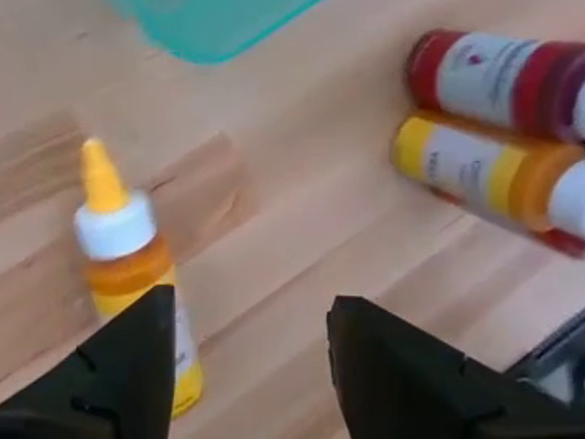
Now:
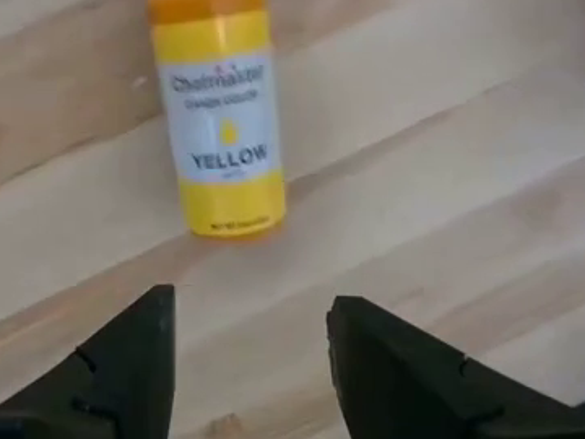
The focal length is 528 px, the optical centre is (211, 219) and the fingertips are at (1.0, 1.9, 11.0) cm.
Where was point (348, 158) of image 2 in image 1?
[242, 315]
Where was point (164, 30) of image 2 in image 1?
[100, 297]
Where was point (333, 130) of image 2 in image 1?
[228, 300]
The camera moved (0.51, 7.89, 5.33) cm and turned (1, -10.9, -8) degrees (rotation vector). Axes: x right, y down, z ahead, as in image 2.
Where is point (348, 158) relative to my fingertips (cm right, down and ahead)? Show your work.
Same point in image 1: (242, 315)
Lens distortion: small
With the camera's turn undone = (242, 315) rotated by (-1, 10.9, 8) degrees = (330, 338)
Disparity in y = 338 - 158 = 180 px
Pixels from centre = 338 - 219 = 119 px
Depth = (focal length * move down - pixels from centre * move ahead) / disparity = (528 * 7.89 - 119 * 5.33) / 180 = (4165.92 - 634.27) / 180 = 3531.65 / 180 = 19.6 cm
Right of the camera = (x - centre x) * depth / focal length = (348 - 211) * 19.6 / 528 = 5.1 cm
Down from the camera = (y - centre y) * depth / focal length = (158 - 219) * 19.6 / 528 = -2.3 cm
From the fingertips = (right, down, depth) - fingertips = (5.1, -2.3, 19.6) - (1.0, 1.9, 11.0) = (4.1, -4.2, 8.6) cm
Is that point where the fingertips would close? no
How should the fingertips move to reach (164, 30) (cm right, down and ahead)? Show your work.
Same point in image 1: (100, 297)
Lens distortion: small
With the camera's turn undone = (100, 297) rotated by (-1, 10.9, 8) degrees = (191, 296)
Disparity in y = 296 - 30 = 266 px
Pixels from centre = 296 - 219 = 77 px
Depth = (focal length * move down - pixels from centre * move ahead) / disparity = (528 * 7.89 - 77 * 5.33) / 266 = (4165.92 - 410.41) / 266 = 3755.51 / 266 = 14.1 cm
Right of the camera = (x - centre x) * depth / focal length = (164 - 211) * 14.1 / 528 = -1.3 cm
Down from the camera = (y - centre y) * depth / focal length = (30 - 219) * 14.1 / 528 = -5.0 cm
From the fingertips = (right, down, depth) - fingertips = (-1.3, -5.0, 14.1) - (1.0, 1.9, 11.0) = (-2.3, -6.9, 3.1) cm
Is that point where the fingertips would close? no
